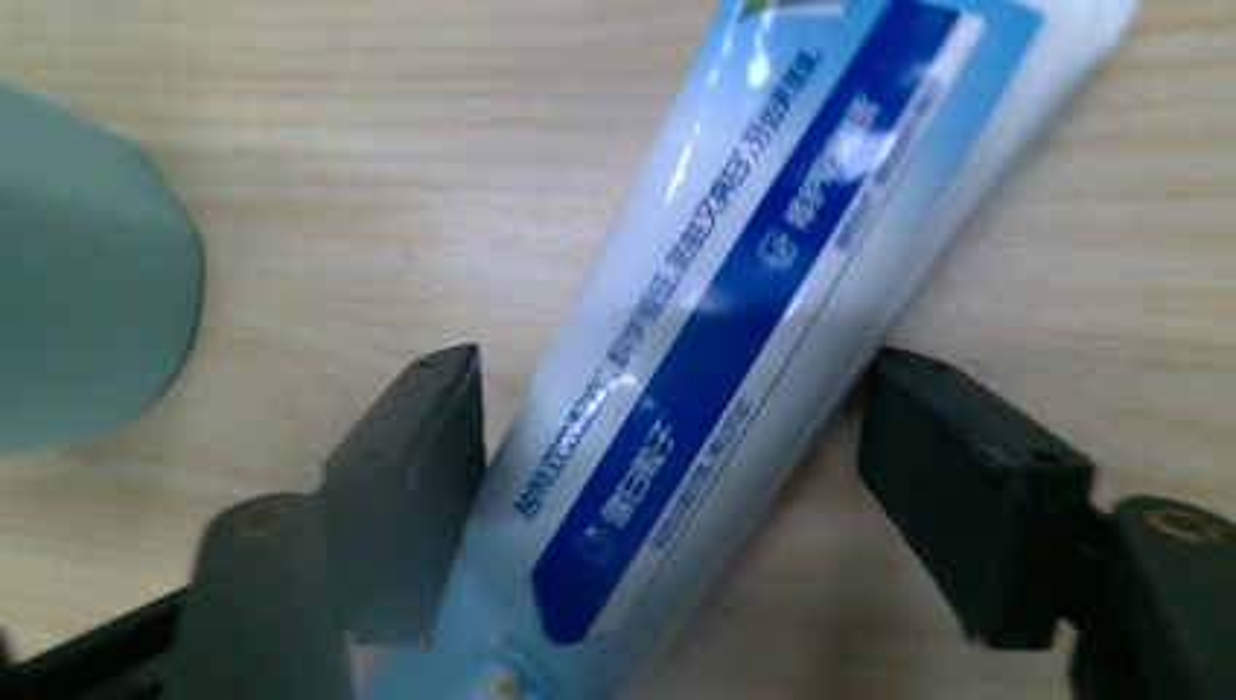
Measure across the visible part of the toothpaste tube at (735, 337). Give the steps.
True span ≈ 4.3 cm
Edge pixels: (606, 240), (832, 410)
Span in the image = √((832 - 606)² + (410 - 240)²) = 283 px
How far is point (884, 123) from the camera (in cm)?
8.8
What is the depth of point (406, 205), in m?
0.13
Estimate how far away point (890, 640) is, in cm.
10.6
